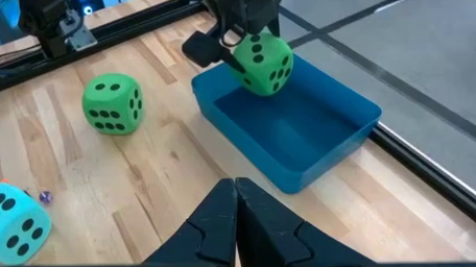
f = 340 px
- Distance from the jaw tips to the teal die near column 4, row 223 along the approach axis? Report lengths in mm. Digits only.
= 251
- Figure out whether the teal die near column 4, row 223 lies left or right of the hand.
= left
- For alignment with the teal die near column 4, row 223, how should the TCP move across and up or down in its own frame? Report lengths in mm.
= left by 258 / down by 186
